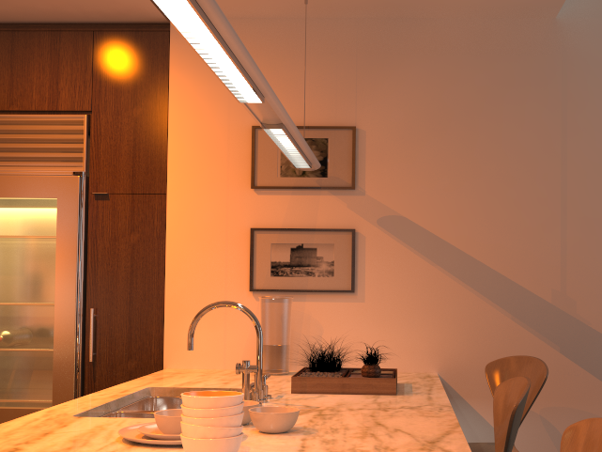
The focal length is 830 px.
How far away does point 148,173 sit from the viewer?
4.10 m

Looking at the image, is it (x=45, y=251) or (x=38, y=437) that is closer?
(x=38, y=437)

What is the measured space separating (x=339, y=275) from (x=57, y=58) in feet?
5.70

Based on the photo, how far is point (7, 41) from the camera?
4239mm

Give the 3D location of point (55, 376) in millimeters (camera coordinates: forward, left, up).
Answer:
(4056, 1164, -719)

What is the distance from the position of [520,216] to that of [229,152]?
4.63 ft

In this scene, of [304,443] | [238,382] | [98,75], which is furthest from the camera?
[98,75]

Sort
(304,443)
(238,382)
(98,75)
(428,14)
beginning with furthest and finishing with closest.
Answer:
(98,75) > (428,14) > (238,382) > (304,443)

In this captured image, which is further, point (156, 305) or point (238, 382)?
point (156, 305)

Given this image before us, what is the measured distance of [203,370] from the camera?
3.89 m

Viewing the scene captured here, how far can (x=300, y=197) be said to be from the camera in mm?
3971

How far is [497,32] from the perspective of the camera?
3.92m

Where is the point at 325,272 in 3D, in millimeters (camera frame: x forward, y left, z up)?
(3912, -116, -221)

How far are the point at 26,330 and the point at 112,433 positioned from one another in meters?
2.09

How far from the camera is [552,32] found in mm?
3886

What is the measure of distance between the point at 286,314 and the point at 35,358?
4.25ft

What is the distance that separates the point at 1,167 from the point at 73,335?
2.93 ft

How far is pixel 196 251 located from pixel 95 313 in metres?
0.58

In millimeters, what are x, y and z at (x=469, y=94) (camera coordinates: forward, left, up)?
(3911, -794, 621)

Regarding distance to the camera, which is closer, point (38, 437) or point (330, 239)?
point (38, 437)

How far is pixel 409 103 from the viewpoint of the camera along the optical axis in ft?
12.9

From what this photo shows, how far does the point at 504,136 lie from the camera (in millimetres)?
3877

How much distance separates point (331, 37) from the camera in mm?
4011
